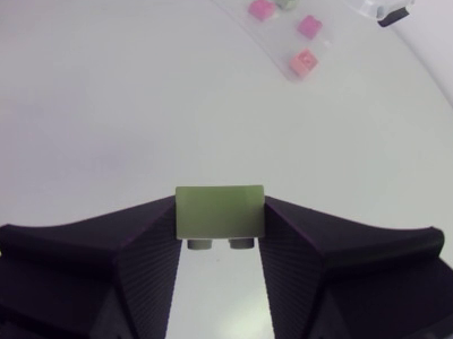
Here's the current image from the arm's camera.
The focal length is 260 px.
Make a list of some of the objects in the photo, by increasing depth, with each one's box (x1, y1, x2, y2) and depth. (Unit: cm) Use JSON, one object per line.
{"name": "pink cube", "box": [298, 15, 323, 40], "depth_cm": 27.0}
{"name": "pink cube", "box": [290, 49, 318, 77], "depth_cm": 33.6}

